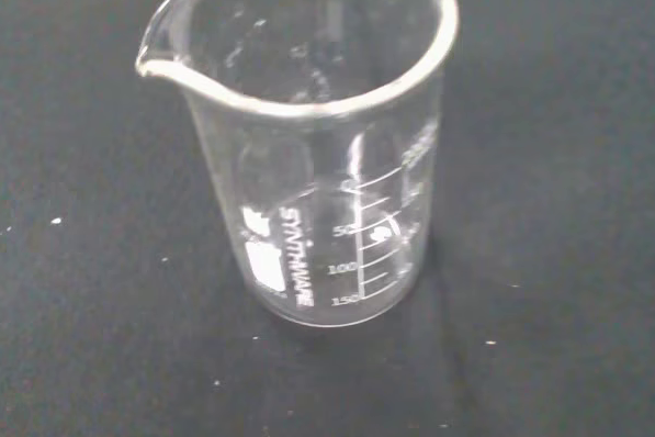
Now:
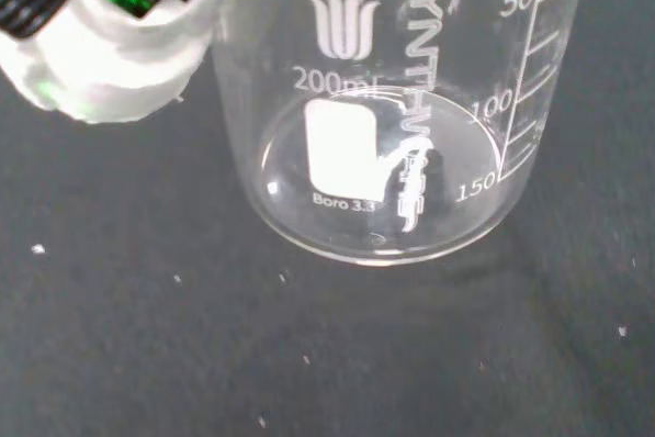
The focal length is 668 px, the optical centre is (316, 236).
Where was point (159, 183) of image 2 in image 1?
[157, 170]
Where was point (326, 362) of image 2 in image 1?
[269, 343]
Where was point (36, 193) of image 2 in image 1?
[56, 168]
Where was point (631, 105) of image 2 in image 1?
[554, 141]
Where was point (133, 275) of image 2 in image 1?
[130, 252]
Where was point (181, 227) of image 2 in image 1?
[171, 214]
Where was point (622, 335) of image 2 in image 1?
[490, 346]
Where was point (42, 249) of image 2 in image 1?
[59, 220]
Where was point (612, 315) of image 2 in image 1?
[487, 329]
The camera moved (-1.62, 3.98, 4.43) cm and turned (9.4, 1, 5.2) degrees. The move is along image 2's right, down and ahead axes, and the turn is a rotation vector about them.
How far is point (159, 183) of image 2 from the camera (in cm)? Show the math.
In image 1: (157, 170)
Lens distortion: small
Corrected for the turn = (157, 170) rotated by (-9.4, -1, -5.2) degrees = (144, 295)
Parallax in y = 295 - 183 = 112 px
Pixels from centre = 295 - 236 = 59 px
Depth = (focal length * move down - pixels from centre * move ahead) / parallax = (668 * 3.98 - 59 * 4.43) / 112 = (2658.64 - 261.37) / 112 = 2397.27 / 112 = 21.4 cm
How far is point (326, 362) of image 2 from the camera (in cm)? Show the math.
In image 1: (269, 343)
Lens distortion: small
Corrected for the turn = (269, 343) rotated by (-9.4, -1, -5.2) degrees = (270, 464)
Parallax in y = 464 - 362 = 102 px
Pixels from centre = 464 - 236 = 228 px
Depth = (focal length * move down - pixels from centre * move ahead) / parallax = (668 * 3.98 - 228 * 4.43) / 102 = (2658.64 - 1010.04) / 102 = 1648.6 / 102 = 16.2 cm
